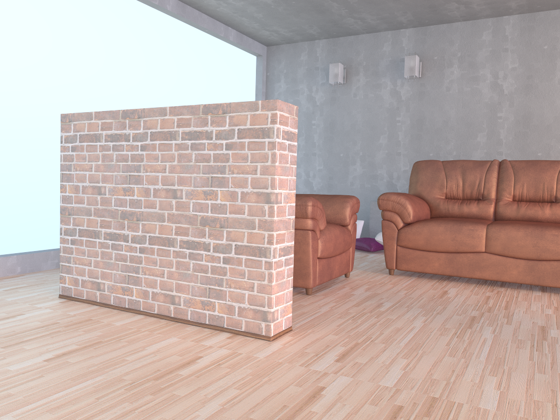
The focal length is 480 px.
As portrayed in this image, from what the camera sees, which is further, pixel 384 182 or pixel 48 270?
pixel 384 182

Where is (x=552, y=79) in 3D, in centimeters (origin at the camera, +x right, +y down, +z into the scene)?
(267, -128, 476)

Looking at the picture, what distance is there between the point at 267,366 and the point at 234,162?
899 millimetres

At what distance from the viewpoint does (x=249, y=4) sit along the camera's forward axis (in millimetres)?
4810

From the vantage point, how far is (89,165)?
2.66 metres

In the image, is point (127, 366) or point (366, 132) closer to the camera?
point (127, 366)

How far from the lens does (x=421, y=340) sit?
220cm

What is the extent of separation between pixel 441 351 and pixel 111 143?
1.92 meters

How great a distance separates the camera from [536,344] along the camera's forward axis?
2205mm

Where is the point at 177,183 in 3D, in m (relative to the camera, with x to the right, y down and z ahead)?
(-0.50, -0.13, 2.36)

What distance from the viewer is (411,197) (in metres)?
4.05

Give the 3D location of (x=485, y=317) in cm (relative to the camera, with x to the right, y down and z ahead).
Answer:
(112, 59, 265)

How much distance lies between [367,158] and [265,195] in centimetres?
375

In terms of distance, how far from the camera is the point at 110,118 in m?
2.57

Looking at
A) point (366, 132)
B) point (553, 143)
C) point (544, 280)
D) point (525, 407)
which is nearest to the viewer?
point (525, 407)

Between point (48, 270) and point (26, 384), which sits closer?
point (26, 384)

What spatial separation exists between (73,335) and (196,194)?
829mm

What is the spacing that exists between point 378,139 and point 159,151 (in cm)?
368

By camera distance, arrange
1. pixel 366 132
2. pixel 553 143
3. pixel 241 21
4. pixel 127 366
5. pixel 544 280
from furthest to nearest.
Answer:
pixel 366 132, pixel 241 21, pixel 553 143, pixel 544 280, pixel 127 366

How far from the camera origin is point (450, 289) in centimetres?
336

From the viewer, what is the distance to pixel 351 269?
366 cm

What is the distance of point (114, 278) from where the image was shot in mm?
2596

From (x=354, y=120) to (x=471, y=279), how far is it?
262cm
